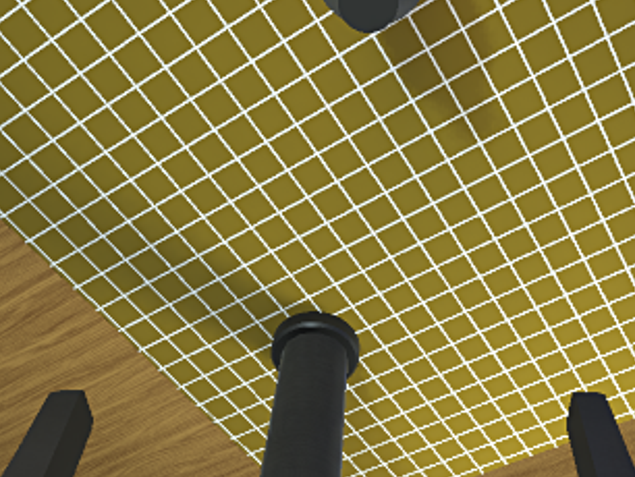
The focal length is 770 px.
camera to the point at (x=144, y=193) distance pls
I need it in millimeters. 712 mm
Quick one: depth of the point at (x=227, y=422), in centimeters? 86.6 cm
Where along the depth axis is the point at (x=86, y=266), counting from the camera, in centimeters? 76.1 cm
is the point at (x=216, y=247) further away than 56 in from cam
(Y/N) N
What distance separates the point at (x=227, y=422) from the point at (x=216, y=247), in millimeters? 236 mm
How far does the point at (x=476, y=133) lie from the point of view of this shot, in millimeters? 652 mm
